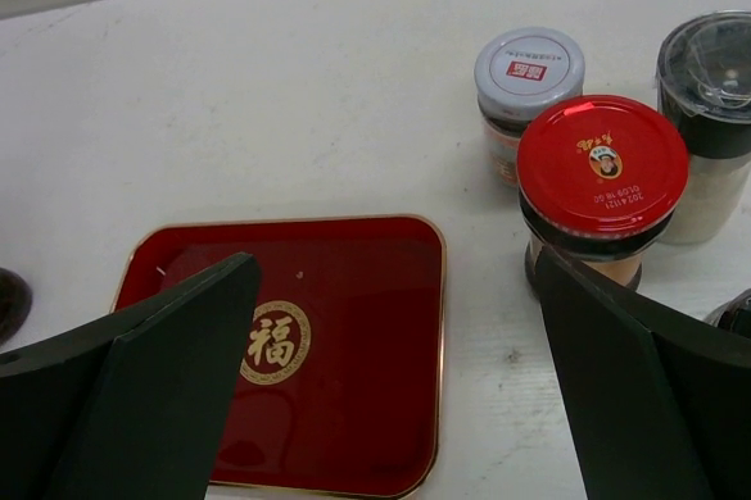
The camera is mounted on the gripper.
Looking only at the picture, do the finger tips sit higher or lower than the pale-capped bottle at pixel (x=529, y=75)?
lower
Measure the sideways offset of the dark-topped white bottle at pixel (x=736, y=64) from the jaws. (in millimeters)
142 mm to the right
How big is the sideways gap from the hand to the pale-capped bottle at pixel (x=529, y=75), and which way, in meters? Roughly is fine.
0.07 m to the right
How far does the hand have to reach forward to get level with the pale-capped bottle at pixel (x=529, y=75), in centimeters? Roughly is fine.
15 cm
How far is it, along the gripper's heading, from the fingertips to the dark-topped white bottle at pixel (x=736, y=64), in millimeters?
97 mm
